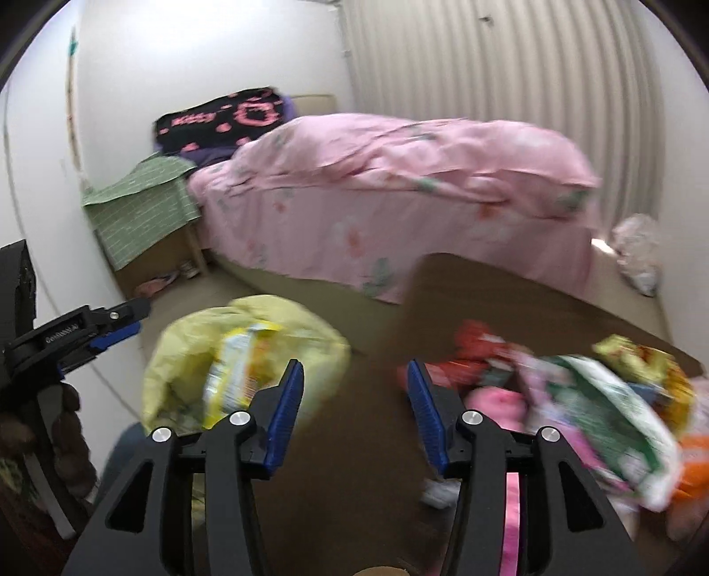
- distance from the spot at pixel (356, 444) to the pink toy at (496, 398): 10.2 cm
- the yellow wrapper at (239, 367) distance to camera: 21.9 cm
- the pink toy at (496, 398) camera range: 15.9 cm
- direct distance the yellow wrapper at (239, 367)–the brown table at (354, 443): 11.8 cm
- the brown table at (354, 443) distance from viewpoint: 17.4 cm
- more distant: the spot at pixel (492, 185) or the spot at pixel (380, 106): the spot at pixel (380, 106)
